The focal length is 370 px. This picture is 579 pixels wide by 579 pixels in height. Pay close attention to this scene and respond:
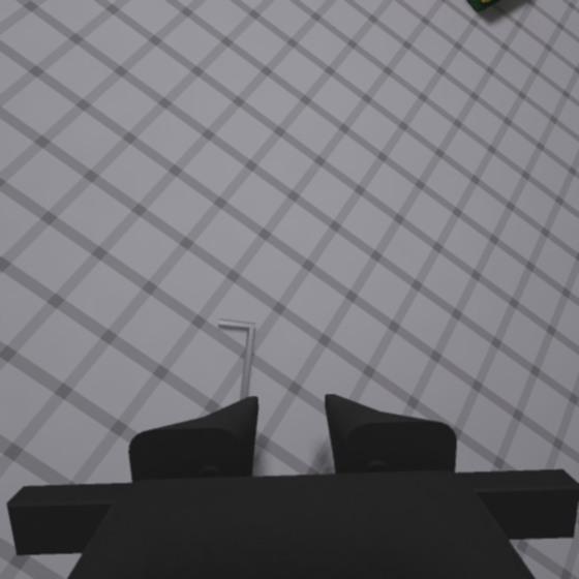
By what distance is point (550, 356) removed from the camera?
202mm

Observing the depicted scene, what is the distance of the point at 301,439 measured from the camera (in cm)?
16.4

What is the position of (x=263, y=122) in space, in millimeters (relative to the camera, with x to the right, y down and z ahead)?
(-14, -89, 196)

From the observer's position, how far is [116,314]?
159mm

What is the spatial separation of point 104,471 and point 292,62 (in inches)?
8.78

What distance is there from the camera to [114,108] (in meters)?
0.180

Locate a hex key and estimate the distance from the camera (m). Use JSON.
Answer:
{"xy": [248, 351], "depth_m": 0.165}

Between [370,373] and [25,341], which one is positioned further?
[370,373]

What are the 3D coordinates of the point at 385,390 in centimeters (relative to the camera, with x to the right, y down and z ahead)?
(4.6, 4.9, 17.7)

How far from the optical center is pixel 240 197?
7.22 inches

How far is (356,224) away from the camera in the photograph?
7.64 inches

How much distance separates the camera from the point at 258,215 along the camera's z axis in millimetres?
183

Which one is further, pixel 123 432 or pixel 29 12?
pixel 29 12

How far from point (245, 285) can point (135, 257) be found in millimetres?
51

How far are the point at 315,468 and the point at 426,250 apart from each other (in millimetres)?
124

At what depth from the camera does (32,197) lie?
16.2 cm

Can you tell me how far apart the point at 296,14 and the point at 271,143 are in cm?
8.8
